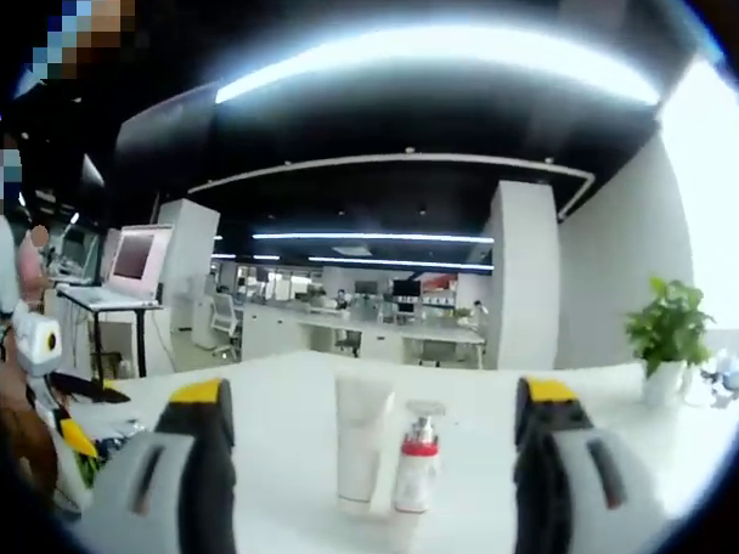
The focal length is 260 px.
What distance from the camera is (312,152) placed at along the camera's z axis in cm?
279.5

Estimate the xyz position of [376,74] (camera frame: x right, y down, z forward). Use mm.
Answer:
(51, -1669, 1619)

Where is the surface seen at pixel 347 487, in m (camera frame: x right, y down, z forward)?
(-0.025, 0.232, 0.208)

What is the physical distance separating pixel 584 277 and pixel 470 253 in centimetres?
237.7

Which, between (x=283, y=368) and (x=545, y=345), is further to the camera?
(x=545, y=345)

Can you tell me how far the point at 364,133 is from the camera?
7.878 ft

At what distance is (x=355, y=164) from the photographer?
9.779ft

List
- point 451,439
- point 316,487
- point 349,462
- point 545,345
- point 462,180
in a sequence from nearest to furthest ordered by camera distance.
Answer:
point 349,462 → point 316,487 → point 451,439 → point 545,345 → point 462,180

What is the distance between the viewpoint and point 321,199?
398.8 cm

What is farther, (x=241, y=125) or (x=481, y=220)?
(x=481, y=220)

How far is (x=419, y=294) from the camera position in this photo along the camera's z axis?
4834mm

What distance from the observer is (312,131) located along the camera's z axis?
2.424 metres

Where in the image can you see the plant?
(669, 337)

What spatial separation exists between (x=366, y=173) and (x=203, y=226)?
3328 millimetres

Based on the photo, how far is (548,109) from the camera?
1506 millimetres

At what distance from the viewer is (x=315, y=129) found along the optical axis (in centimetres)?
238.2

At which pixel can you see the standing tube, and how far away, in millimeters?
(360, 440), 215 millimeters

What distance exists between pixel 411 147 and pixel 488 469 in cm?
276.5

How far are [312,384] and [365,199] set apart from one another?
3.497m
